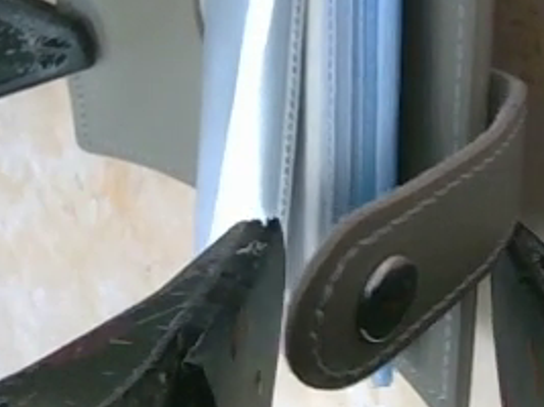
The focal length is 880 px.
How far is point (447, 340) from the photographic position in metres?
0.145

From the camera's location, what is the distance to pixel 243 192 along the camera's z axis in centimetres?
15.5

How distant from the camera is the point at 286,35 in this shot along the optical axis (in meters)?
0.135

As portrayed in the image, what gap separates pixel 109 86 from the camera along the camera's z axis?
0.823 ft

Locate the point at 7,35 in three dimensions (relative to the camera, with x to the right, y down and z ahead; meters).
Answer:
(-0.068, -0.044, 0.238)

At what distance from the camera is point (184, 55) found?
220mm

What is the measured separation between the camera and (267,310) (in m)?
0.129

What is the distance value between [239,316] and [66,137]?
0.705ft

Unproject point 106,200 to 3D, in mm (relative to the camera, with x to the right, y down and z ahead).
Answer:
(-52, -2, 298)

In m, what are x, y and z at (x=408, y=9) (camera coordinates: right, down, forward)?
(0.021, -0.030, 0.132)

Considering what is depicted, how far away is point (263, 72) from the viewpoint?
0.141 m

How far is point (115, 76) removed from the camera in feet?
0.809

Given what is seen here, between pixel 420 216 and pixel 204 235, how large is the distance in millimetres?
67

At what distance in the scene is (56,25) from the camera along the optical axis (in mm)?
239

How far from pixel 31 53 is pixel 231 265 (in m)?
0.143
